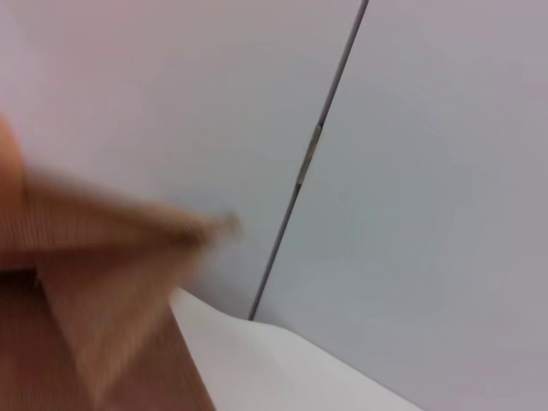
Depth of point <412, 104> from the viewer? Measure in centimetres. 32.6
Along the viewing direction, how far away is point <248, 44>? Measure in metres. 0.370
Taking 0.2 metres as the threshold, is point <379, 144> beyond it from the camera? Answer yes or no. yes
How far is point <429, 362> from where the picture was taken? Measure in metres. 0.353
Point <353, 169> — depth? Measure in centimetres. 35.2
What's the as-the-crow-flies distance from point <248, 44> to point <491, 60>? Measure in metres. 0.162
